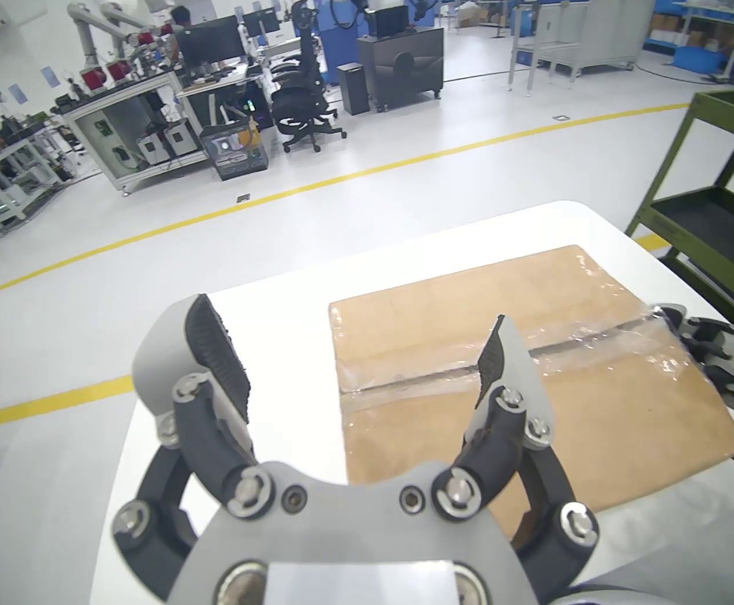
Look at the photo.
Along the camera's viewing axis, the point at [425, 365] is 1 ft out.
In the real scene, the point at [183, 174] and the point at [639, 376] are separated by 12 ft, point to point.
Between the point at [613, 109] and the point at [183, 174], the lens is nearest to the point at [613, 109].
The point at [249, 164] sits 8 ft from the camera.
From the viewpoint of this photo, the point at [161, 89] is 9 ft away.
